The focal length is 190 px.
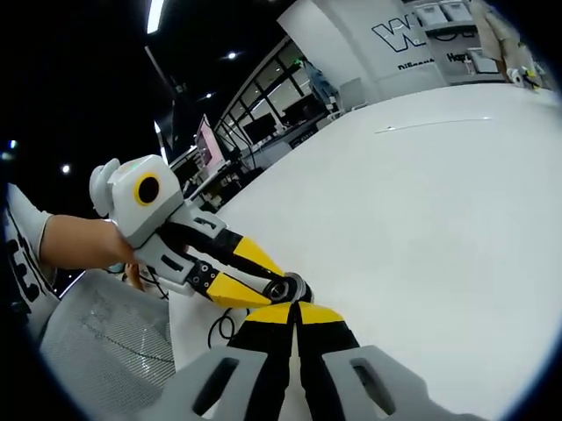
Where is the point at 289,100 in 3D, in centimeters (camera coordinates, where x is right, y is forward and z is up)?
(1.5, 326.4, 234.0)

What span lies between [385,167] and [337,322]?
0.757ft

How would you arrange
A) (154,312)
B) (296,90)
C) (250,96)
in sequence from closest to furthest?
(154,312) → (296,90) → (250,96)

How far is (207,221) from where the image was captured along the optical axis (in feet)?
0.550

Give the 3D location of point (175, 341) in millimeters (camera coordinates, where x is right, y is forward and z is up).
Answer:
(-156, 176, -174)

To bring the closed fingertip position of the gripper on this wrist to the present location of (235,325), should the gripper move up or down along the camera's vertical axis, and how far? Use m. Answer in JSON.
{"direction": "down", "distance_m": 0.048}

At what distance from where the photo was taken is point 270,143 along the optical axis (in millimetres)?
2183

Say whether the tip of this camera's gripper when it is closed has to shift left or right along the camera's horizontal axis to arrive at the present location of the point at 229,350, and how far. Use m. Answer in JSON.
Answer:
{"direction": "left", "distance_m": 0.026}

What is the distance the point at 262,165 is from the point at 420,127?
2368 mm

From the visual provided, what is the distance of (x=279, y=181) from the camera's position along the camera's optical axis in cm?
49.2

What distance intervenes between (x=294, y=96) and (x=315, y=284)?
384.8cm

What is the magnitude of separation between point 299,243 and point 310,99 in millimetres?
2836

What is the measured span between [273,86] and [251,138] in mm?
1866

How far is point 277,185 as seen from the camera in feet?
1.537

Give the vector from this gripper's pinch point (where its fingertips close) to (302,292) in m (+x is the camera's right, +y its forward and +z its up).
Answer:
(0.006, 0.007, 0.004)

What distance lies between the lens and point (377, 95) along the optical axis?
167.6 cm

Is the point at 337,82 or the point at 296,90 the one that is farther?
the point at 296,90

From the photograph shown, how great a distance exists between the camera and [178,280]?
4.81 inches

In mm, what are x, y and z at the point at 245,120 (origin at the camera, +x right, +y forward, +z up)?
(-1095, 4205, 2415)

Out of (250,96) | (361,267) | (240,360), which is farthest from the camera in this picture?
(250,96)

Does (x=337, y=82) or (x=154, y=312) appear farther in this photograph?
(x=337, y=82)

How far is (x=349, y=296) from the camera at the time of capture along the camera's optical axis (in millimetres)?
123

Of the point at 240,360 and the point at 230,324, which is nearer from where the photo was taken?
the point at 240,360

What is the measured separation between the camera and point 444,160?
165 millimetres

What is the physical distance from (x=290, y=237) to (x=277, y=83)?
13.023 feet

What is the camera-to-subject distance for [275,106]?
3.545m

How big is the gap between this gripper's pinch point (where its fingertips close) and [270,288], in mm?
29
